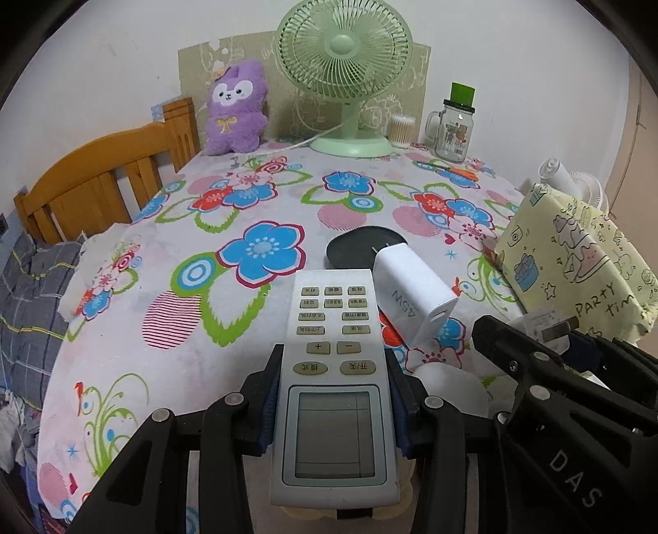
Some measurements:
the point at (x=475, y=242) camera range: 10 in
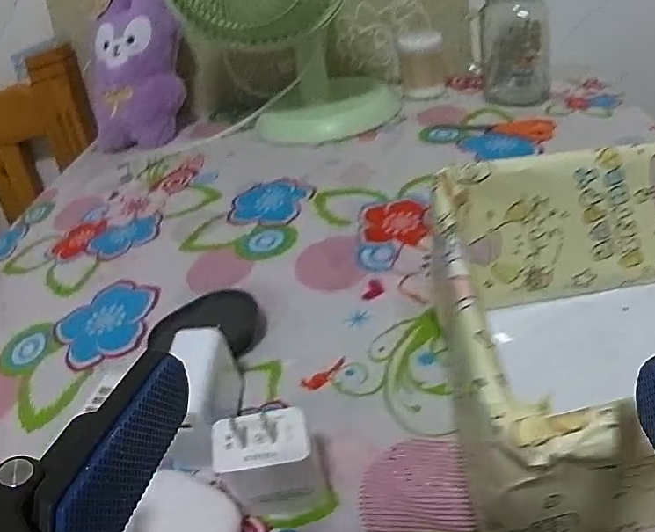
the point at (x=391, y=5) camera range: 25 in
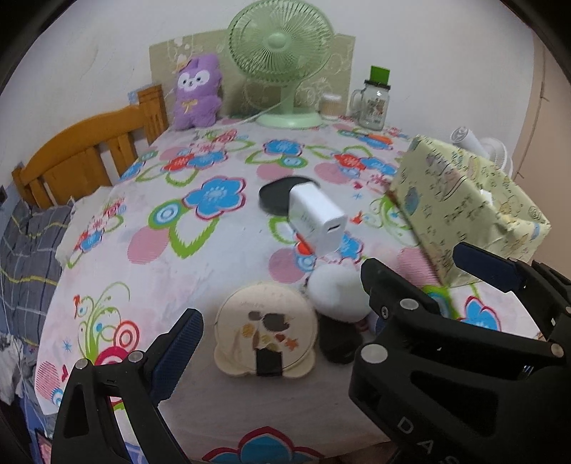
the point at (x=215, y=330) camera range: 6 in
